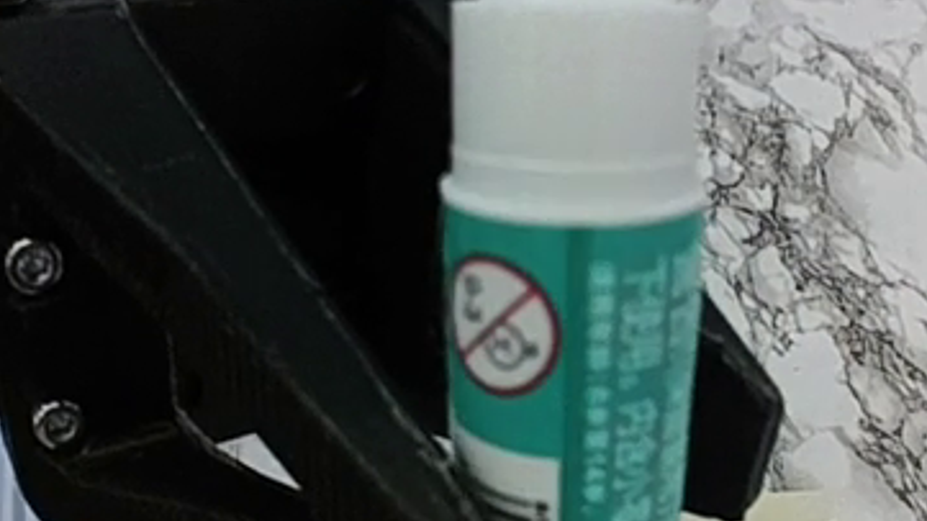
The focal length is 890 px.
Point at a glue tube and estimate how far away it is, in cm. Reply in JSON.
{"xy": [573, 188], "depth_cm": 5.7}
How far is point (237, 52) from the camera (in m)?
0.11
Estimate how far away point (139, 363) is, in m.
0.10
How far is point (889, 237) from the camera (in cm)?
47.2
